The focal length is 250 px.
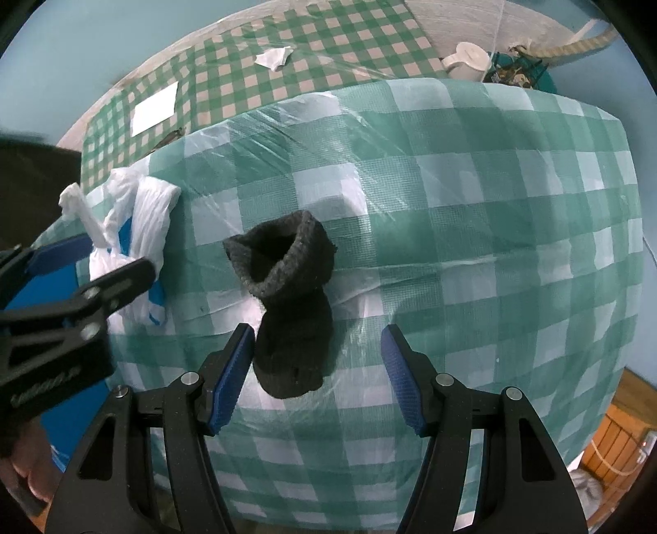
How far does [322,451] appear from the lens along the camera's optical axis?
0.485 feet

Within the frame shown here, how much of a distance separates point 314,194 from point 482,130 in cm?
10.9

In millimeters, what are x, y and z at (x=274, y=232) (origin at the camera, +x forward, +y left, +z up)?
(118, 21, 16)

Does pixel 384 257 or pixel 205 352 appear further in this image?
pixel 205 352

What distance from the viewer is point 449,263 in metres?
0.123

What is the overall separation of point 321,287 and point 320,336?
2.5 centimetres

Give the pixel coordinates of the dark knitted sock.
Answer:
(294, 303)

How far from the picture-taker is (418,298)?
12.8 centimetres

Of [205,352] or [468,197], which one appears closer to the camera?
[468,197]

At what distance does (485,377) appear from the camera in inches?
4.89

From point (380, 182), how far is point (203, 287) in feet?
0.398

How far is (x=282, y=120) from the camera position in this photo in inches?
5.07

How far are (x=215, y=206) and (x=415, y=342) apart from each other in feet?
0.462

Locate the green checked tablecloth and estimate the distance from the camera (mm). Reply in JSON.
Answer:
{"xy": [493, 205], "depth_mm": 115}

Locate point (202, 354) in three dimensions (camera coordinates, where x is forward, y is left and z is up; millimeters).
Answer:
(154, 80, -61)

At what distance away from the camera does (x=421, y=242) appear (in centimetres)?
12.5

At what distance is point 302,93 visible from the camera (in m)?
0.442

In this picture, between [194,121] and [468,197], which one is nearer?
[468,197]

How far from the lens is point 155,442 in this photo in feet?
0.597
